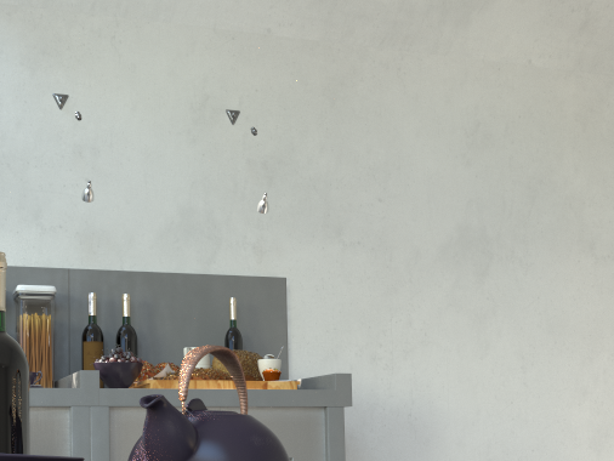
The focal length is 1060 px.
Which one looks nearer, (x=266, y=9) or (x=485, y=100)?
(x=266, y=9)

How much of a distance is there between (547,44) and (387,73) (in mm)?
678

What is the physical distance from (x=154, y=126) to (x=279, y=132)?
0.46 meters

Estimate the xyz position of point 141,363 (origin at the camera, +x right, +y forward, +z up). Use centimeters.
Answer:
(-48, 303, -38)

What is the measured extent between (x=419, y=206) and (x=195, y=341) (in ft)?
3.35

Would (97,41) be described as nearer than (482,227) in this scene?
Yes

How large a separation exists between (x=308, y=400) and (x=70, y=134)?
4.09 ft

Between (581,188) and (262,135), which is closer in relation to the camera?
(262,135)

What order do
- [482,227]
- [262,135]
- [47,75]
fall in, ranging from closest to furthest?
[47,75]
[262,135]
[482,227]

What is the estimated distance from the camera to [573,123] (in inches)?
172

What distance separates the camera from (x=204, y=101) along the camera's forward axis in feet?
12.5

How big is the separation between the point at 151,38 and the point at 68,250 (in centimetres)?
81

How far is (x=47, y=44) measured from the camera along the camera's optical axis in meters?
3.65

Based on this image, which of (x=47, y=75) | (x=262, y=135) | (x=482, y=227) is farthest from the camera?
(x=482, y=227)

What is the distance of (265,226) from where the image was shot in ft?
12.5

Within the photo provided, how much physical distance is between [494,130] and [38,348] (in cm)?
197

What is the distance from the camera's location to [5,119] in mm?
3542

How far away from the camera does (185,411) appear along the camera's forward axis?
1271mm

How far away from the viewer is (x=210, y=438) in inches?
48.5

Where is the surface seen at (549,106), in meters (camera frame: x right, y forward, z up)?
(0.96, 4.33, 0.48)

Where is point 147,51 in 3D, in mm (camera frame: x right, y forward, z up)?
(-549, 3768, 614)

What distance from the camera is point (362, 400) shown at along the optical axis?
380 cm

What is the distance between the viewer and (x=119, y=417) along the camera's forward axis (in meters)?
2.94
